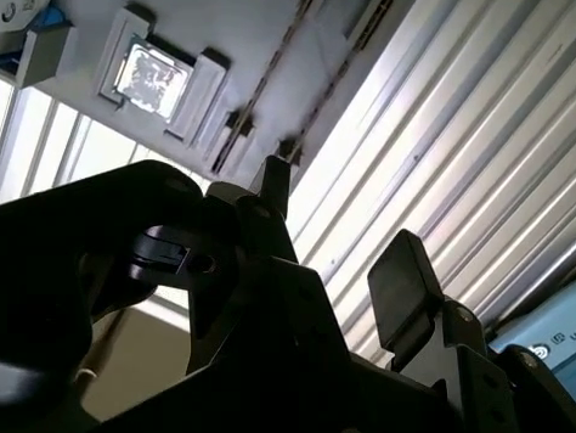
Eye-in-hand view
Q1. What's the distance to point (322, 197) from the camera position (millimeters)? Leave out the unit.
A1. 333

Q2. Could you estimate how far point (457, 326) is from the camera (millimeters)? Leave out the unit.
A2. 111

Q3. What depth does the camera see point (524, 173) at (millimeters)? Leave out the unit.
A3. 315

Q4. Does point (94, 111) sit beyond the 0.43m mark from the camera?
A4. Nope

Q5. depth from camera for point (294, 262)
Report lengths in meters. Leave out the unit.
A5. 0.108

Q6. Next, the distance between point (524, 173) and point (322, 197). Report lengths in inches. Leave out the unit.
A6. 5.4

